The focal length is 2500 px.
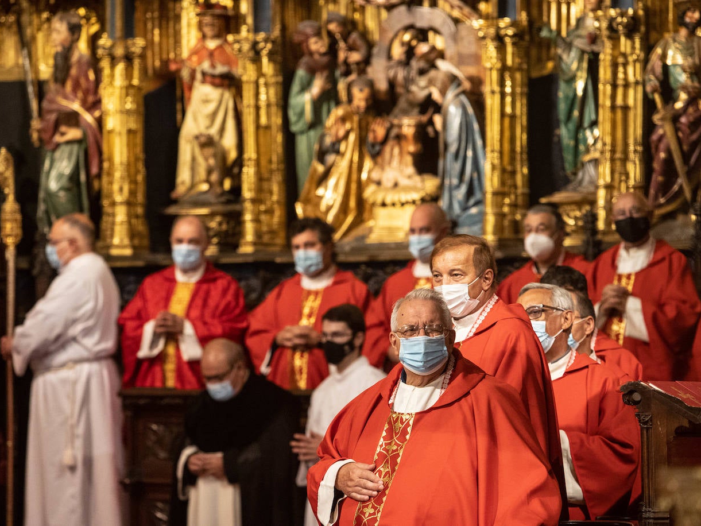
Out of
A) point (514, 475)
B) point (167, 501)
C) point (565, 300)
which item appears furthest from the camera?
point (167, 501)

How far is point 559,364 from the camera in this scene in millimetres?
10784

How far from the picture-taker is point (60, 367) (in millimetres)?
17478

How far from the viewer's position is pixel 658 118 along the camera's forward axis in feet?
59.1

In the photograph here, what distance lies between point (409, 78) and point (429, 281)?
376 centimetres

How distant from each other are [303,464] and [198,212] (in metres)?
7.68

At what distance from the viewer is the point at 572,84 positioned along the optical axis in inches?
760

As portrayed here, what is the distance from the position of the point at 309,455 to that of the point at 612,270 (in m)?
3.73

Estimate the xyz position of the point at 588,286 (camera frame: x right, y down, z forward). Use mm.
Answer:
(1580, 158, 16568)

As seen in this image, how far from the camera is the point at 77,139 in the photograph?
21289 millimetres

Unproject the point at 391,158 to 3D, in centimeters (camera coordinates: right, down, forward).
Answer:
(33, -85, 2030)

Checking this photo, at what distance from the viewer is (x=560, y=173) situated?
20.0 metres

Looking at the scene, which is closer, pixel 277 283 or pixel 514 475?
pixel 514 475

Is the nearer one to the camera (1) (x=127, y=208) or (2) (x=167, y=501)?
(2) (x=167, y=501)

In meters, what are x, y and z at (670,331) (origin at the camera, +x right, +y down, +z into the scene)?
(2.01, 0.43, 15.69)

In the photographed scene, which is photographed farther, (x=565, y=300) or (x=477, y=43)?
(x=477, y=43)

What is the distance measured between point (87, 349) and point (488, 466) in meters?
9.36

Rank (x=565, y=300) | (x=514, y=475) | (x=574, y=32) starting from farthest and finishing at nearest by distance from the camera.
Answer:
(x=574, y=32), (x=565, y=300), (x=514, y=475)

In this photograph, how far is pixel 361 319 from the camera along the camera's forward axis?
13860 mm

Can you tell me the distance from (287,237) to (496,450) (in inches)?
495

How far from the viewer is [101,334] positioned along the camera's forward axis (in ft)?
57.9

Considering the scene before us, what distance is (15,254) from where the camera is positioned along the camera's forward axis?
2041 cm

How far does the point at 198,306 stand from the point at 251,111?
3373 mm
